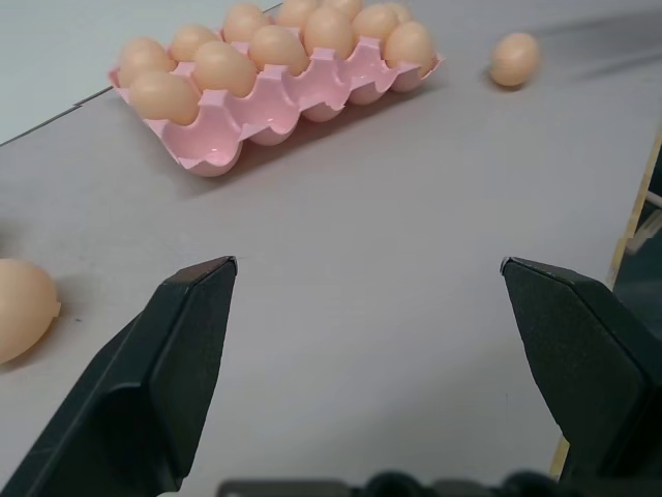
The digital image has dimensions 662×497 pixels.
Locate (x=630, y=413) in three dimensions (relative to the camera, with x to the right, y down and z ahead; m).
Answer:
(0.046, 0.025, 0.062)

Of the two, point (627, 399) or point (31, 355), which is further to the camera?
point (31, 355)

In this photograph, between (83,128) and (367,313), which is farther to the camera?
(83,128)

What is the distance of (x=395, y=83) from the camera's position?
0.322m

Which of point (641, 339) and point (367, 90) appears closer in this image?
point (641, 339)

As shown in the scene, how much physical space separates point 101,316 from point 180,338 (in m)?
0.165

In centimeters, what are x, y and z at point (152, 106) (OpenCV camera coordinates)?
(-11.6, -9.3, 26.1)

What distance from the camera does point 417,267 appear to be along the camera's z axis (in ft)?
0.729

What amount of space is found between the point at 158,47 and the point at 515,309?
30.7 cm

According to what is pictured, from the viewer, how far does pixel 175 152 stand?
255mm

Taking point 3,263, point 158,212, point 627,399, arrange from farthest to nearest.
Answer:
1. point 158,212
2. point 3,263
3. point 627,399

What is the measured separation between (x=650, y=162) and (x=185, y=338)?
0.345m

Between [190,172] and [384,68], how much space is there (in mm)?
166

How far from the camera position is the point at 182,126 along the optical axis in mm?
263

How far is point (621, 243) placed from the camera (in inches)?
9.58

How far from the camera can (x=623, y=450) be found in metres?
0.064

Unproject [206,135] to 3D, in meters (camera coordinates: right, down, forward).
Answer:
(-0.082, -0.075, 0.265)

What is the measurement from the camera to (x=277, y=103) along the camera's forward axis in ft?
0.930

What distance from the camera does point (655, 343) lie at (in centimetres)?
6.5

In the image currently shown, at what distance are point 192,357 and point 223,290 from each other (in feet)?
0.077

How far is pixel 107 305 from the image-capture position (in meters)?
0.207

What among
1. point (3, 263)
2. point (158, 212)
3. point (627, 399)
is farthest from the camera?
point (158, 212)

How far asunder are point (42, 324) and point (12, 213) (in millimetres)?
102
